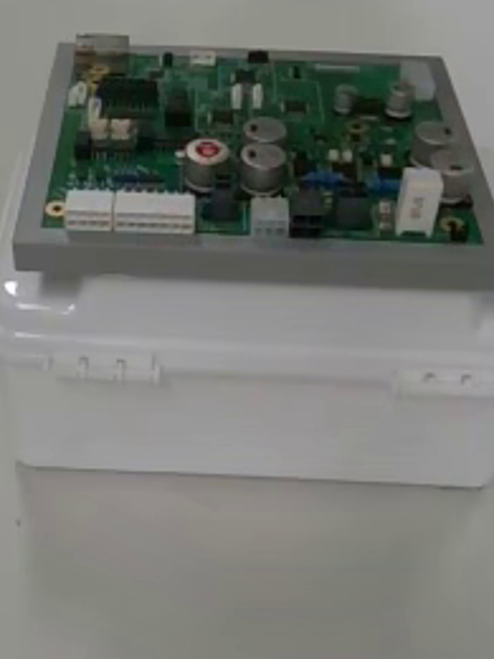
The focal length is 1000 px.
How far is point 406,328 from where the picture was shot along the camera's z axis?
1.330 feet

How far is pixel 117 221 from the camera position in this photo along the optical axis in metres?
0.387

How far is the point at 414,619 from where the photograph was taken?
439 millimetres

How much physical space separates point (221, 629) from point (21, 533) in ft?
0.334

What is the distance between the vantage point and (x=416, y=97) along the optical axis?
46.6 centimetres

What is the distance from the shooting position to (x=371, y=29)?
2.735 feet

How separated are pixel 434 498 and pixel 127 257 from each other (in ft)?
0.676

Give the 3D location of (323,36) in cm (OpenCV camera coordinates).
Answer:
(6.1, -23.9, 81.6)

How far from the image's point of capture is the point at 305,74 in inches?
18.70

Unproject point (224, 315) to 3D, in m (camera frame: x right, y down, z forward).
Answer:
(-0.010, -0.006, 0.404)

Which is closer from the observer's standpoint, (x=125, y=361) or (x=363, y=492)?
(x=125, y=361)

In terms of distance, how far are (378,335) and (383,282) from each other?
0.025 meters

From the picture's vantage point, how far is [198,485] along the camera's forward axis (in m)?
0.480

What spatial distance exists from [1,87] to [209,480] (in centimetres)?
38.5

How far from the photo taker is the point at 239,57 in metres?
0.482

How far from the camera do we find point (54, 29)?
794 mm

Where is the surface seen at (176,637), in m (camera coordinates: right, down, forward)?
(-0.030, 0.131, 0.421)

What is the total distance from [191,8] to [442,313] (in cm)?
51.7

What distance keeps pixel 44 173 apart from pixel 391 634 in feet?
0.809
